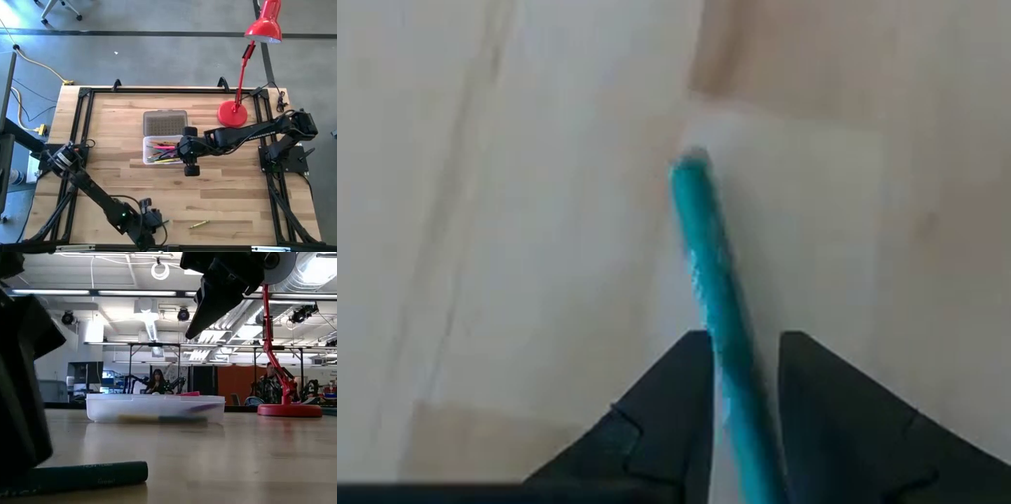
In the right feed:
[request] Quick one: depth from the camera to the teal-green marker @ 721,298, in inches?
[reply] 4.8 inches.
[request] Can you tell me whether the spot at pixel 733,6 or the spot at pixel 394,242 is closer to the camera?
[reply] The spot at pixel 394,242.
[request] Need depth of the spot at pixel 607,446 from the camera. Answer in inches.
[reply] 2.6 inches.
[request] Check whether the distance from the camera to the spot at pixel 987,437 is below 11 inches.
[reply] Yes.
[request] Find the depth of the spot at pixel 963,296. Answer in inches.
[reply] 5.2 inches.
